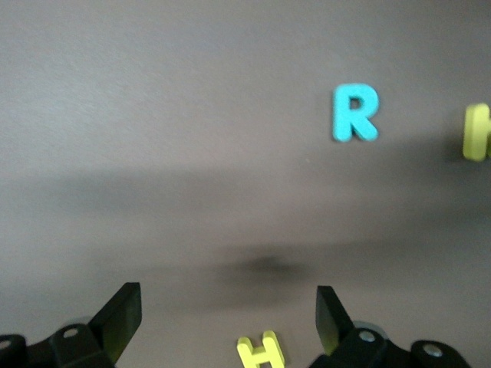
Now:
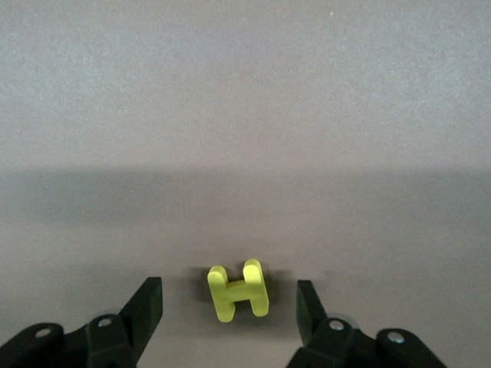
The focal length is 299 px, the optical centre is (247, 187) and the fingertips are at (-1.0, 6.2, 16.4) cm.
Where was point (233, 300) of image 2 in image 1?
[257, 362]
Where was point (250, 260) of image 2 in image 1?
[267, 332]
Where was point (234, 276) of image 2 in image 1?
[256, 344]
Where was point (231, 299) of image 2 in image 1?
[255, 361]
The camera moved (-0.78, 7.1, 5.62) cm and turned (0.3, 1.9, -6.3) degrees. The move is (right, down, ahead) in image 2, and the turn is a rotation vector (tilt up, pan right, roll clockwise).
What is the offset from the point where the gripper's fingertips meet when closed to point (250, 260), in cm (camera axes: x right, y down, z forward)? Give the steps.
In image 1: (267, 332)
Lens distortion: small
Corrected for the turn = (267, 332) rotated by (-0.3, -1.9, 6.3) degrees = (241, 335)
Parallax in y = 335 - 260 = 75 px
Pixels from centre = 335 - 187 = 148 px
Depth = (focal length · move down - pixels from centre · move ahead) / parallax = (299 · 7.1 - 148 · 5.62) / 75 = (2122.9 - 831.76) / 75 = 1291.14 / 75 = 17.2 cm
Right of the camera = (x - centre x) · depth / focal length = (250 - 247) · 17.2 / 299 = 0.2 cm
Down from the camera = (y - centre y) · depth / focal length = (260 - 187) · 17.2 / 299 = 4.2 cm
Offset = (right, down, depth) - fingertips = (0.2, 4.2, 17.2) - (-1.0, 6.2, 16.4) = (1.2, -2.0, 0.8) cm
If I closed now, would that point be between the fingertips? no
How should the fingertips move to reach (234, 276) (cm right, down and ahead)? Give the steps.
In image 1: (256, 344)
Lens distortion: small
Corrected for the turn = (256, 344) rotated by (-0.3, -1.9, 6.3) degrees = (229, 346)
Parallax in y = 346 - 276 = 70 px
Pixels from centre = 346 - 187 = 159 px
Depth = (focal length · move down - pixels from centre · move ahead) / parallax = (299 · 7.1 - 159 · 5.62) / 70 = (2122.9 - 893.58) / 70 = 1229.32 / 70 = 17.6 cm
Right of the camera = (x - centre x) · depth / focal length = (234 - 247) · 17.6 / 299 = -0.8 cm
Down from the camera = (y - centre y) · depth / focal length = (276 - 187) · 17.6 / 299 = 5.2 cm
Offset = (right, down, depth) - fingertips = (-0.8, 5.2, 17.6) - (-1.0, 6.2, 16.4) = (0.2, -1.0, 1.2) cm
If I closed now, would that point be between the fingertips? maybe
